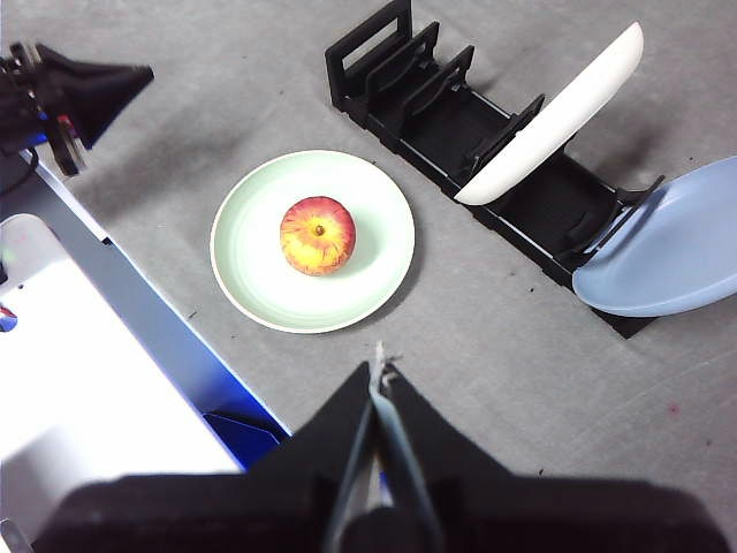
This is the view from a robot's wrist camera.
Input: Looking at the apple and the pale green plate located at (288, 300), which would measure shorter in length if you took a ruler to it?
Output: apple
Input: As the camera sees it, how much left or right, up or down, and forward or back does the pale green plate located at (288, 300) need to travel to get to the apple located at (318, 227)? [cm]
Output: right 3.3, up 6.7, back 3.5
